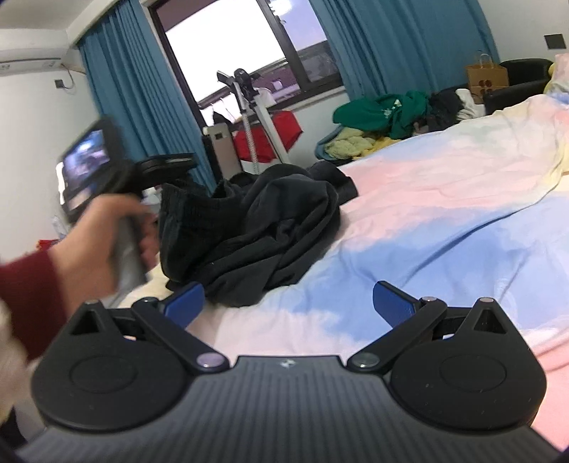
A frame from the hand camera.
- Give me the depth of the crumpled black garment @ <270, 221>. (Unit: meters) Digits only.
= 0.38
- Find the depth of the pastel bed sheet @ <445, 214>. (Unit: meters) Digits only.
= 0.31
- What is the distance between the camera and the surface at <197, 118>? (Unit: meters) Digits only.
= 1.92
- Which has the larger distance to the camera, the surface at <355, 76> or the surface at <364, 321>?
= surface at <355, 76>
- The surface at <148, 93> — depth? (Unit: meters) Digits only.
= 1.69
- The surface at <399, 26> closer than the surface at <326, 93>?
= yes
